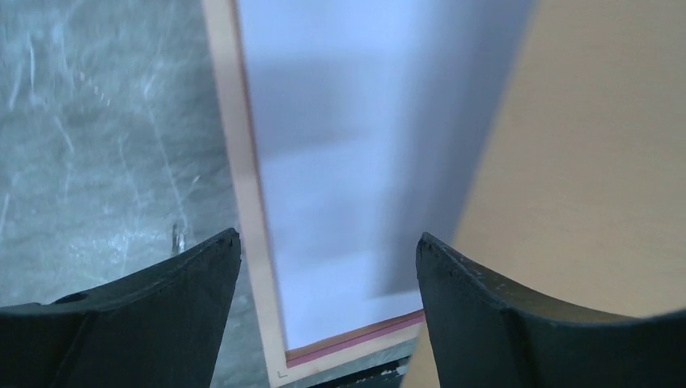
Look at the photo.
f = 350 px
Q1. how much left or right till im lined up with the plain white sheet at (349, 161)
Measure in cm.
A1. 1.0 cm right

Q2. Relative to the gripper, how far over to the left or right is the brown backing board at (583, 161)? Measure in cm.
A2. 11.5 cm right

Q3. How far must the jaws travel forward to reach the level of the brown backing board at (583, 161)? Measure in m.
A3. 0.031 m

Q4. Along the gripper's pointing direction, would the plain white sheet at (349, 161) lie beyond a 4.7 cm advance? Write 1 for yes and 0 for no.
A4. 1

